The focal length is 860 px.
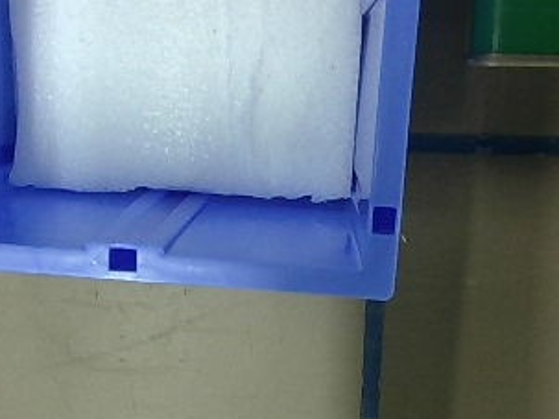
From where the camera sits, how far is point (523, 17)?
0.363 metres

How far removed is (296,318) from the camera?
1.566 ft

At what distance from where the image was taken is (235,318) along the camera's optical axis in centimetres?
47.9

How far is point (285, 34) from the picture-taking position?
0.403 metres

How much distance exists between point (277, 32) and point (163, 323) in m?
0.178

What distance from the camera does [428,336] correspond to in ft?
1.560

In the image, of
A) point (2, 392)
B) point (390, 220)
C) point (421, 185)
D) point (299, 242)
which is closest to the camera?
point (390, 220)

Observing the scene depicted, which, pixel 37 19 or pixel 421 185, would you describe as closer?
pixel 37 19

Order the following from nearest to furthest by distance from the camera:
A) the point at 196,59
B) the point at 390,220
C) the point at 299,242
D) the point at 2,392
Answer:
the point at 390,220 → the point at 299,242 → the point at 196,59 → the point at 2,392

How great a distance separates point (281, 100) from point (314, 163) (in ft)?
0.110

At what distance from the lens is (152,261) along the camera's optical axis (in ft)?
1.081

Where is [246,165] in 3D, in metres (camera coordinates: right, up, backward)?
(-0.016, 0.021, -0.418)

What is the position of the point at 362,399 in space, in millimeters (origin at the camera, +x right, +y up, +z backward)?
(47, -108, -486)

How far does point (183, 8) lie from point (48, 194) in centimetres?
11.3

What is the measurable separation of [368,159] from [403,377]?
0.593 ft

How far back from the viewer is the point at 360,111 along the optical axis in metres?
0.392

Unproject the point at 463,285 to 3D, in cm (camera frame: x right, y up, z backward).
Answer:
(10.0, -4.1, -46.8)

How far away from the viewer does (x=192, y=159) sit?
419 mm

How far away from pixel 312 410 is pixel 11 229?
21.2 cm

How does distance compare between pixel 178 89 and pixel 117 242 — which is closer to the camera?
pixel 117 242

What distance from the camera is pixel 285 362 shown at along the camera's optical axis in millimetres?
484

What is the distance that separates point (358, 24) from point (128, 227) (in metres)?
0.139
